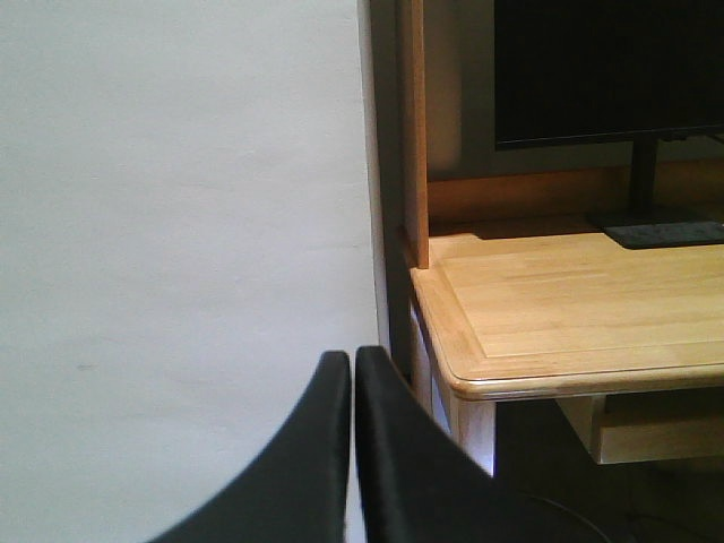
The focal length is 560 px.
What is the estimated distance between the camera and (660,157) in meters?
1.035

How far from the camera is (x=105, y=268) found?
827mm

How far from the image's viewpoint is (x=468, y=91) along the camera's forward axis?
1.020m

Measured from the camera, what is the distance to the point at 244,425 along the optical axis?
36.34 inches

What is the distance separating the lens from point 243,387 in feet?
2.947

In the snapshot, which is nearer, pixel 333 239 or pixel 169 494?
pixel 333 239

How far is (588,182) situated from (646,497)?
2.778ft

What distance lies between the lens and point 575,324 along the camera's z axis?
63.1cm

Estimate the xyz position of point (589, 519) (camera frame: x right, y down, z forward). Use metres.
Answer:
(0.559, 0.642, 1.331)

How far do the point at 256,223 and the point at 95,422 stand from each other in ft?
1.432

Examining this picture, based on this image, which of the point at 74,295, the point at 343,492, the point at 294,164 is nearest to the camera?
the point at 343,492

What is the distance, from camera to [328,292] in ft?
2.766

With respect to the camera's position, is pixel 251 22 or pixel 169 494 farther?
pixel 169 494

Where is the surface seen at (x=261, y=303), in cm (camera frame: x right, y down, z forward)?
(-13.5, 8.6, 84.9)

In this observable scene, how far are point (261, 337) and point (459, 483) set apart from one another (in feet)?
2.690

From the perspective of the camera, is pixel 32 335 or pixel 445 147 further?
pixel 445 147

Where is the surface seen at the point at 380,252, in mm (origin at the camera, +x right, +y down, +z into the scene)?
(44, 9, 839)

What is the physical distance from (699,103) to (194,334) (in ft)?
2.743

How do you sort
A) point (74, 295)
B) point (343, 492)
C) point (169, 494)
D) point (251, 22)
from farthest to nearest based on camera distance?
point (169, 494) → point (74, 295) → point (251, 22) → point (343, 492)

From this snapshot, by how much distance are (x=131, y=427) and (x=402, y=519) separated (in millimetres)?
968

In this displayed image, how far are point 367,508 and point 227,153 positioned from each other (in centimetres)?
71.5

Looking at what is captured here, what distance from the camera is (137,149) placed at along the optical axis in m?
0.769

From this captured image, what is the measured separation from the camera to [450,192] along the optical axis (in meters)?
1.038
